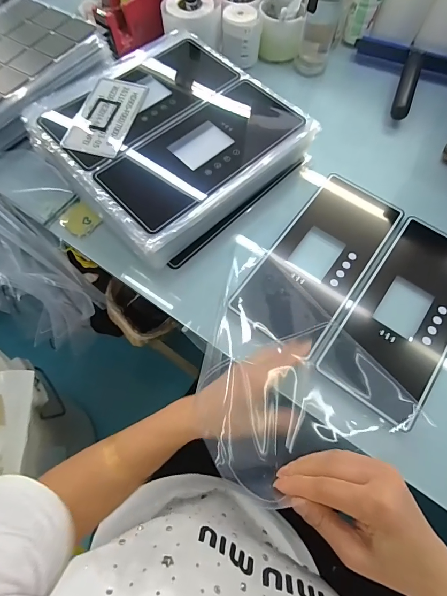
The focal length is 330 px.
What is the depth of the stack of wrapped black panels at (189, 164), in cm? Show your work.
Endpoints: (74, 82), (219, 232)
Real span ~ 32.1 cm
Span in pixels = sqrt((219 - 74)**2 + (232 - 82)**2) = 209 px
Depth = focal length * real span / span in pixels = 330 * 32.1 / 209 = 50.7 cm
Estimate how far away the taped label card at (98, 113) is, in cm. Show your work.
Endpoints: (122, 81), (86, 154)
Real span ~ 11.8 cm
Span in pixels = sqrt((122 - 86)**2 + (154 - 81)**2) = 81 px
Depth = focal length * real span / span in pixels = 330 * 11.8 / 81 = 48.1 cm
